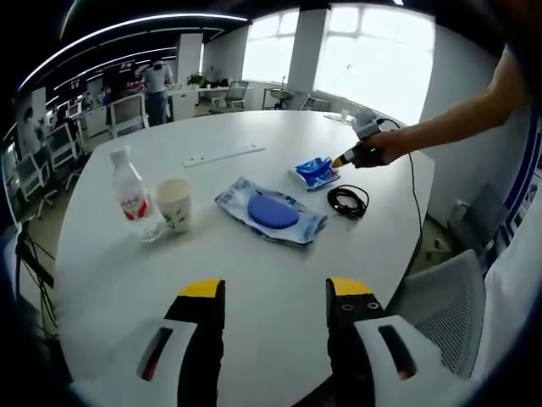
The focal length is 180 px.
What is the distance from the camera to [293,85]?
2717mm

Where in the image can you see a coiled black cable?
[348,202]

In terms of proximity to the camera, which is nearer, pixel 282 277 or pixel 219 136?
pixel 282 277

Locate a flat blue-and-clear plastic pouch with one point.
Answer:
(271,211)

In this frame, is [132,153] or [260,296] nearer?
[260,296]

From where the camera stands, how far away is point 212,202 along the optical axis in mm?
368

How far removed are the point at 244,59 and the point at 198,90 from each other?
6.568 feet

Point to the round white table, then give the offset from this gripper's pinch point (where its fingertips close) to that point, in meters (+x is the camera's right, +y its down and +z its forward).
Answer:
(254, 280), offset (-0.029, 0.065, 0.124)

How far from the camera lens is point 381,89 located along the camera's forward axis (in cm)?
176.7

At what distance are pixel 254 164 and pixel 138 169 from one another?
376 millimetres

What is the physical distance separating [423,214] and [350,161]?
339mm

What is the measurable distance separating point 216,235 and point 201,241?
2.8cm

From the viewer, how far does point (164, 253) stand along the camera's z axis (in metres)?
0.25

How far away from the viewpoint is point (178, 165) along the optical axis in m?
0.47

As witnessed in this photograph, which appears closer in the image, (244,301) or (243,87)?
(244,301)

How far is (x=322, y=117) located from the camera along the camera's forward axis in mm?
1300

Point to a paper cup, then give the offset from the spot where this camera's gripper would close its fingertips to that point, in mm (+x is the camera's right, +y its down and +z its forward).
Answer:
(174, 203), offset (-154, -48, 120)

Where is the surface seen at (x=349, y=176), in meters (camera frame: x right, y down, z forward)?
(0.238, -0.083, 0.544)

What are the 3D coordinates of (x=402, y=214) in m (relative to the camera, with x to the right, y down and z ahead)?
(0.373, 0.034, 0.431)

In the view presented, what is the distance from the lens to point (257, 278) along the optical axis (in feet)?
0.82

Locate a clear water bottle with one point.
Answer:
(131,197)

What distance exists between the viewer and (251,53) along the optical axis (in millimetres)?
3258
